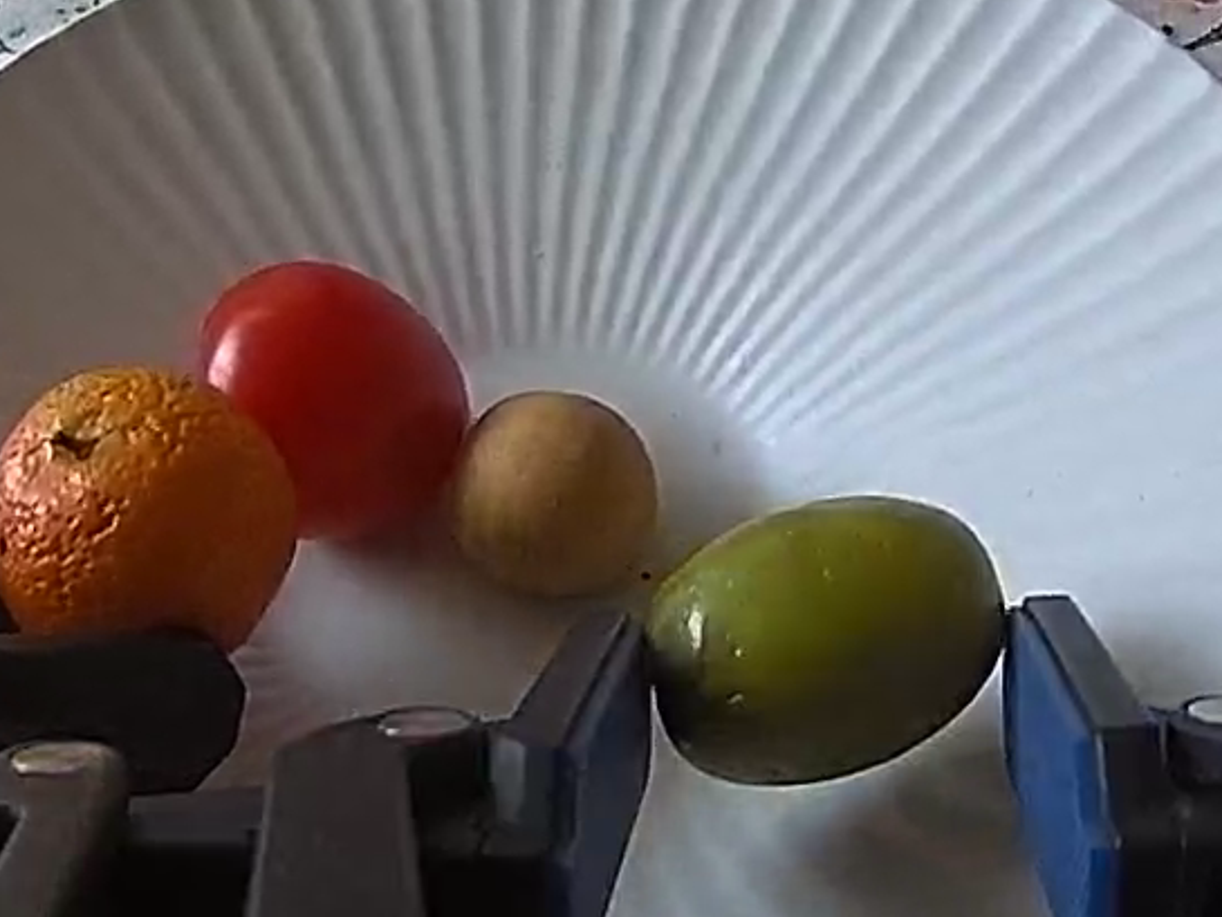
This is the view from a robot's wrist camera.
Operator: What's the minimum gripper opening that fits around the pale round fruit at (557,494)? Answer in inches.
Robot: 1.0
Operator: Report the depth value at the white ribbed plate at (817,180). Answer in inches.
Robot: 9.4
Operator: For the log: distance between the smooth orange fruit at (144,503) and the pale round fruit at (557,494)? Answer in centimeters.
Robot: 5.1
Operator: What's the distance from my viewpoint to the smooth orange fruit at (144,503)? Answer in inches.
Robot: 6.4
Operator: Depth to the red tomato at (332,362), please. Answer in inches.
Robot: 7.9
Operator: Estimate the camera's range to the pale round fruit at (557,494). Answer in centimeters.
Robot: 19.5
